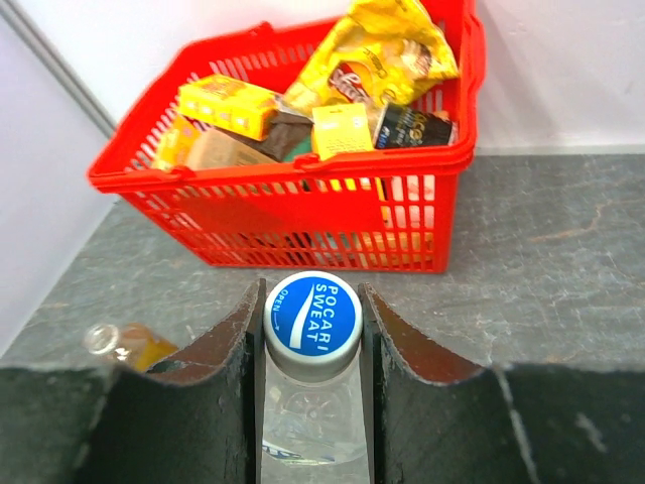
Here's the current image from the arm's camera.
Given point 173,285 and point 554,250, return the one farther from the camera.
point 173,285
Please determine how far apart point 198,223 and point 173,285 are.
18.5 centimeters
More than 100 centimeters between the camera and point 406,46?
no
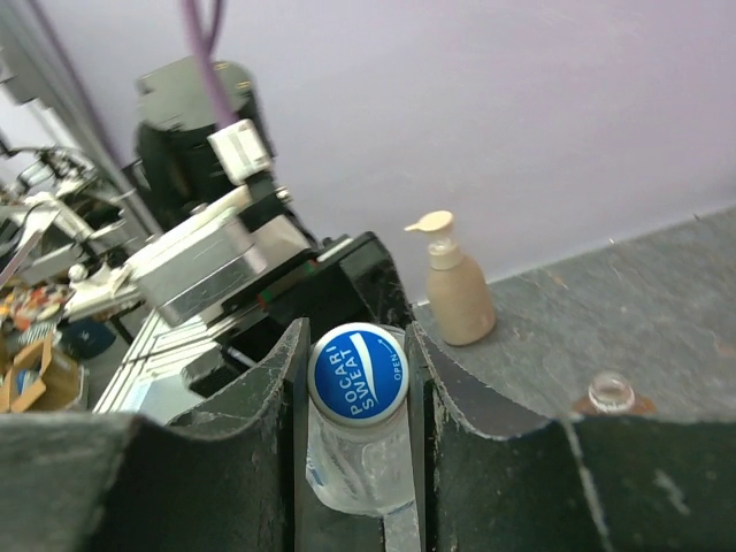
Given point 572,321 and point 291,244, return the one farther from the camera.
point 572,321
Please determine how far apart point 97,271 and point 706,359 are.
144.5 centimeters
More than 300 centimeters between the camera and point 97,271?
no
